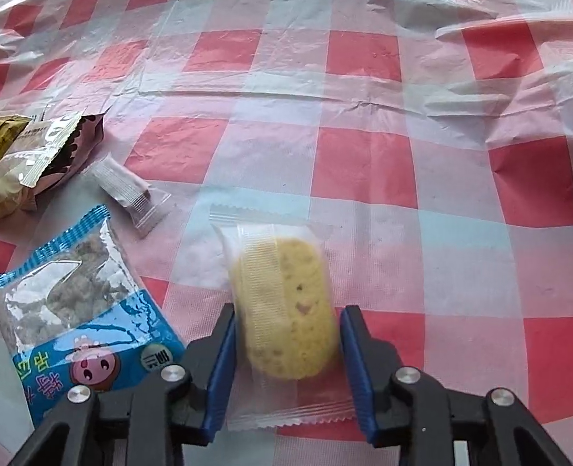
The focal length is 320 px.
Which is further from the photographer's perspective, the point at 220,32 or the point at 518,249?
the point at 220,32

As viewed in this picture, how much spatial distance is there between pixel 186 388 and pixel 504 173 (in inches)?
7.98

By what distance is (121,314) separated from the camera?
0.112 meters

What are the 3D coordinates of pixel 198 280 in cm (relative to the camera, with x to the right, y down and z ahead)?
(-3.9, 2.1, 13.8)

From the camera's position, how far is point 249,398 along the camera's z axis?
112 mm

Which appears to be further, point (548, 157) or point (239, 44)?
point (239, 44)

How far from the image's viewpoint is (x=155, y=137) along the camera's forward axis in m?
0.188

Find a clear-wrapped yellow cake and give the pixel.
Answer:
[282, 309]

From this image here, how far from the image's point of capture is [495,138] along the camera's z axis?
0.174 metres

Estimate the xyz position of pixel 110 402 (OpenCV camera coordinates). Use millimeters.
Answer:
(-47, 45, 68)

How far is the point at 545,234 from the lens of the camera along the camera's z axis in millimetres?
145

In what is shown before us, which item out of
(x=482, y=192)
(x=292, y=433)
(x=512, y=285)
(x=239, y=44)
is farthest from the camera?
(x=239, y=44)

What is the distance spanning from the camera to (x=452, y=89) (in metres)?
0.193

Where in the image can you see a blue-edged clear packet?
(77, 293)

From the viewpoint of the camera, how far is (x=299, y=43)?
22.5 cm

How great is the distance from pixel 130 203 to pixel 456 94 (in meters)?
0.217

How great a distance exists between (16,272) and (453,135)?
0.264 meters

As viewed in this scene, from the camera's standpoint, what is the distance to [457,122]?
0.187 m

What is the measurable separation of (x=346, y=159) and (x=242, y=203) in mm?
63
